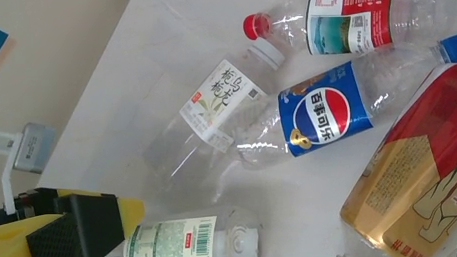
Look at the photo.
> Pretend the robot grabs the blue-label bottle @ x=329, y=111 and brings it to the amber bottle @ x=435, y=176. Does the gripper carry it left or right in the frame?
right
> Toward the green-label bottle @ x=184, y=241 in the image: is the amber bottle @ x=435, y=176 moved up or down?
down
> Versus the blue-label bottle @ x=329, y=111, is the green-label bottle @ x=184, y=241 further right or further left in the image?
left
